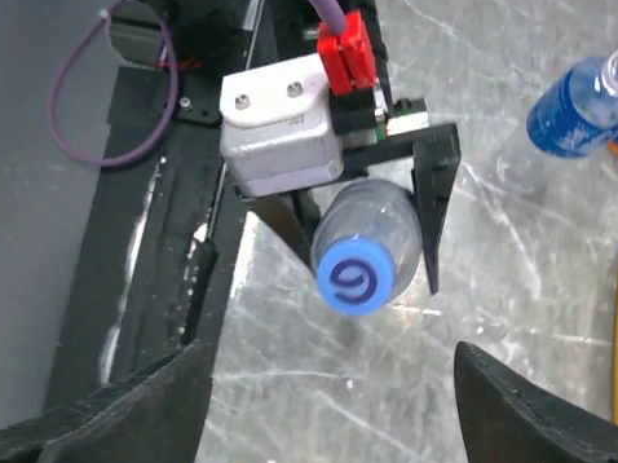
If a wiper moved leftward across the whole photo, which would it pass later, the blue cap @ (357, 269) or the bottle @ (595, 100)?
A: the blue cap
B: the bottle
A: the blue cap

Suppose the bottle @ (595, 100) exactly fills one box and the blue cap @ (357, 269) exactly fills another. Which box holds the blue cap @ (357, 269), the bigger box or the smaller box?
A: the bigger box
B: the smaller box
B: the smaller box

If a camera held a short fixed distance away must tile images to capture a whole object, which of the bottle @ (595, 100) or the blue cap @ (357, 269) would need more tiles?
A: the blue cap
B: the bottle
B: the bottle

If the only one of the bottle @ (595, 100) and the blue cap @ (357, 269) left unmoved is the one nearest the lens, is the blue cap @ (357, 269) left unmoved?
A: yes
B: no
A: yes

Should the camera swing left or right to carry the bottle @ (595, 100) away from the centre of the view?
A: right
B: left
B: left

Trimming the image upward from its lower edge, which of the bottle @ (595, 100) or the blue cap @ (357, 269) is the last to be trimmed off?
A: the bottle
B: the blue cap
A: the bottle

